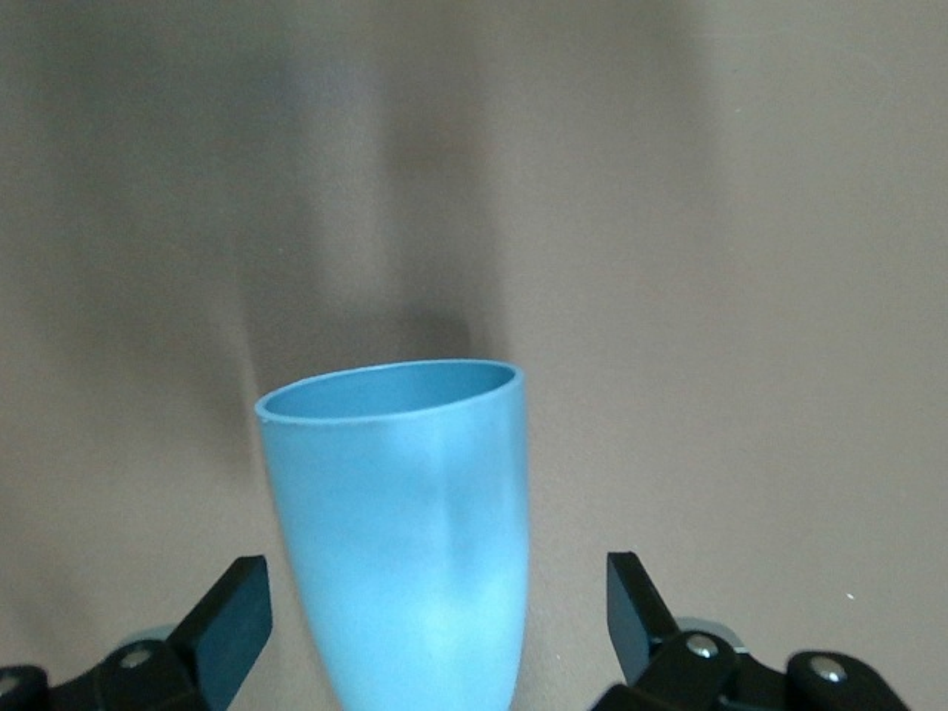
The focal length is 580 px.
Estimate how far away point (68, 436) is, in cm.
19.2
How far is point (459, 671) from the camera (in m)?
0.15
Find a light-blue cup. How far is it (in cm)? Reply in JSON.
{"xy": [396, 462], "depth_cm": 14.3}
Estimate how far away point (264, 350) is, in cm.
20.4
